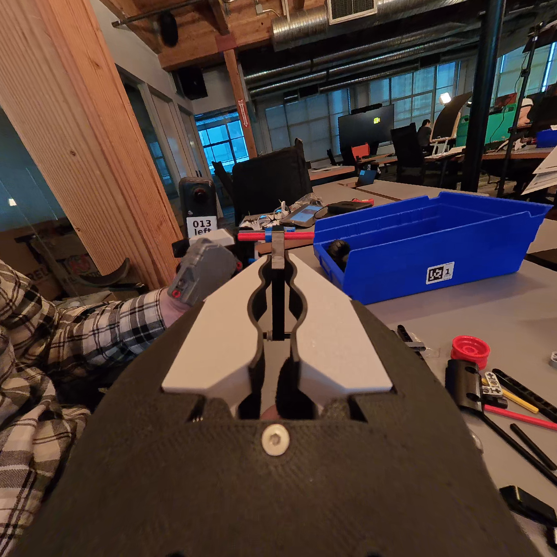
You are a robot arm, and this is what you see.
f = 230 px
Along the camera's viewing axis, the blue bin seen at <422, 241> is 32 cm out.
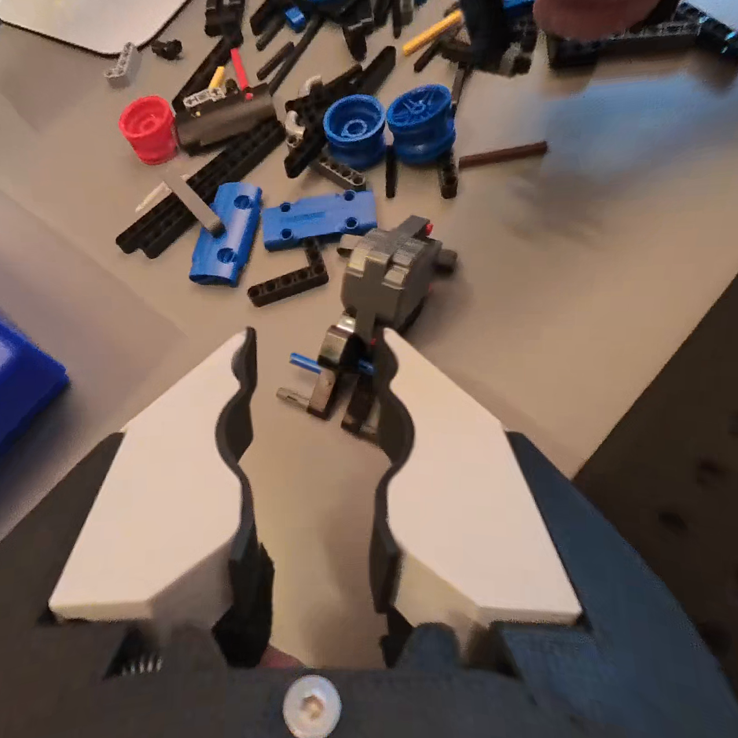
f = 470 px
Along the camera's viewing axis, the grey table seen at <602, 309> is 21 cm out.
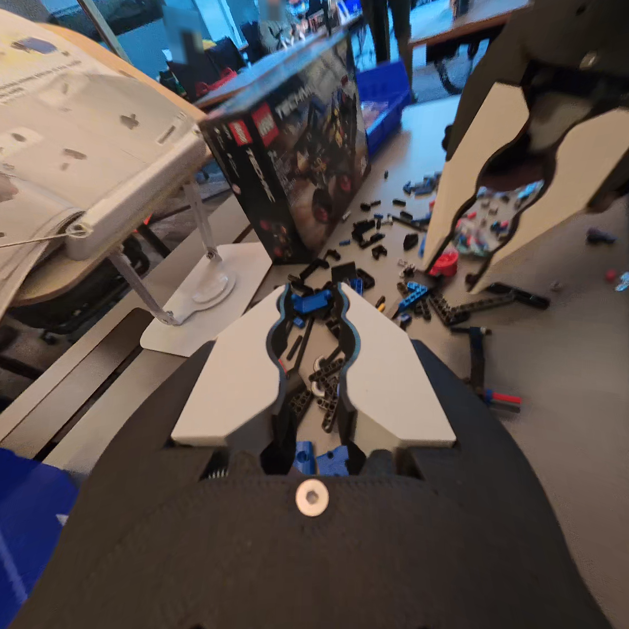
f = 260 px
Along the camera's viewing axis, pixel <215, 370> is 8 cm out.
